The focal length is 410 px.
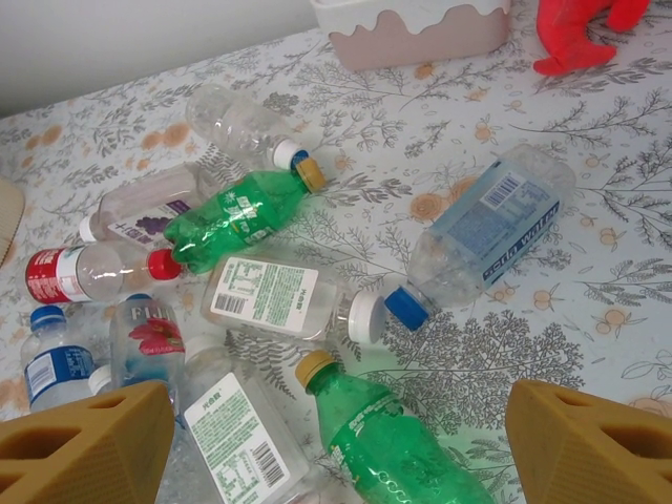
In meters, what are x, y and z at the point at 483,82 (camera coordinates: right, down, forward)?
(0.144, -0.166, 0.403)

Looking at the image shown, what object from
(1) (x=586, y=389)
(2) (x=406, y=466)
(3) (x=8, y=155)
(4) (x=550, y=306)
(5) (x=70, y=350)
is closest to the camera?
(2) (x=406, y=466)

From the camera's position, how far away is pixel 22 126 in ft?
2.262

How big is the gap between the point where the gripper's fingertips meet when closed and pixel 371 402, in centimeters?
18.8

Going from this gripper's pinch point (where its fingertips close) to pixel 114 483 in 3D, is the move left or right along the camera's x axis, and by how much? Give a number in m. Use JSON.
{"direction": "left", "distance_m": 0.040}

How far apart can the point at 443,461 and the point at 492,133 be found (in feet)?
0.915

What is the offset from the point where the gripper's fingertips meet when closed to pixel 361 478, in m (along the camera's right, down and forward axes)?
(0.015, 0.105, 0.158)

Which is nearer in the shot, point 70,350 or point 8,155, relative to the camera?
point 70,350

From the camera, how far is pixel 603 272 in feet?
0.989

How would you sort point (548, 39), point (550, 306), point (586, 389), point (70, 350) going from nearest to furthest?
point (586, 389) < point (550, 306) < point (548, 39) < point (70, 350)

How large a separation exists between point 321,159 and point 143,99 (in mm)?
335

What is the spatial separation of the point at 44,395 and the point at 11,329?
0.197 metres

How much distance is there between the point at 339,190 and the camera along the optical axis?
0.412m

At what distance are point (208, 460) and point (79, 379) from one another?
0.543ft

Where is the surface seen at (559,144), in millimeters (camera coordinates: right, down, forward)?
(190, -91, 352)

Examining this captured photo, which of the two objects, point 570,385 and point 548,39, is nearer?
point 570,385

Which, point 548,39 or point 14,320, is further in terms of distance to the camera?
point 14,320

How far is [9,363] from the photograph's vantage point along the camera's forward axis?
0.477m

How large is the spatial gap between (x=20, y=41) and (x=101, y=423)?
813 millimetres

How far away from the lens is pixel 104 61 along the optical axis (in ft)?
2.175

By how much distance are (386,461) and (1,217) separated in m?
0.585

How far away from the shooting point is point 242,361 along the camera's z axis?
0.346m

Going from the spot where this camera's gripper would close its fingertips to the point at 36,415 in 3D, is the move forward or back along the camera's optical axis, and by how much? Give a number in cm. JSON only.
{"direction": "back", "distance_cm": 1.9}

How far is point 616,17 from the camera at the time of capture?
13.97 inches

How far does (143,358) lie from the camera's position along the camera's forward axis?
0.974ft

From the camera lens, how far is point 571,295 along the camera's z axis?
0.303 meters

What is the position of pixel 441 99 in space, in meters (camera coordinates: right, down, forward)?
(0.105, -0.152, 0.413)
